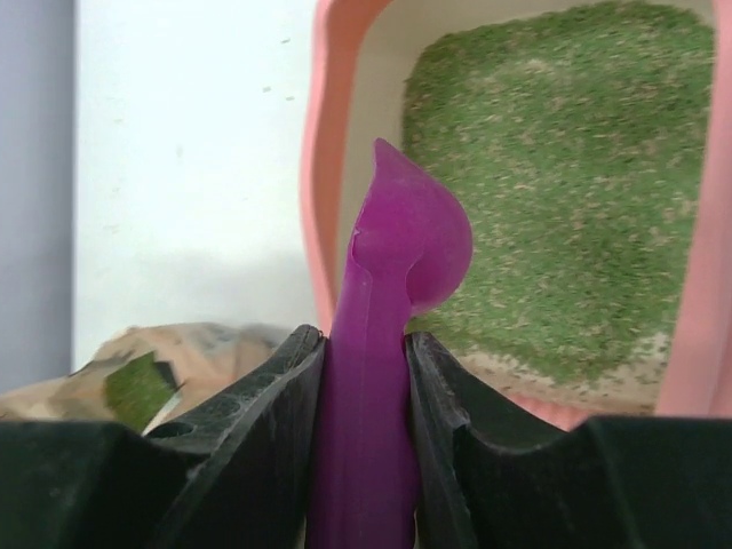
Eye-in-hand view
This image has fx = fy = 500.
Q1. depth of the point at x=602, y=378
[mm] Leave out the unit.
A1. 359

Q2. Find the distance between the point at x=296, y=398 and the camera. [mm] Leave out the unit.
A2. 91

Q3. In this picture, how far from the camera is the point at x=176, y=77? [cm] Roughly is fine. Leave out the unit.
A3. 63

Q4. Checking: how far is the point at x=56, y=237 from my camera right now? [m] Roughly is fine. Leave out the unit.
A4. 0.82

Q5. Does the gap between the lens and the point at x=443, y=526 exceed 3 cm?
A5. Yes.

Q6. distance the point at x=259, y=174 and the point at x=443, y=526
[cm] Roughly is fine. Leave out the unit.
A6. 52

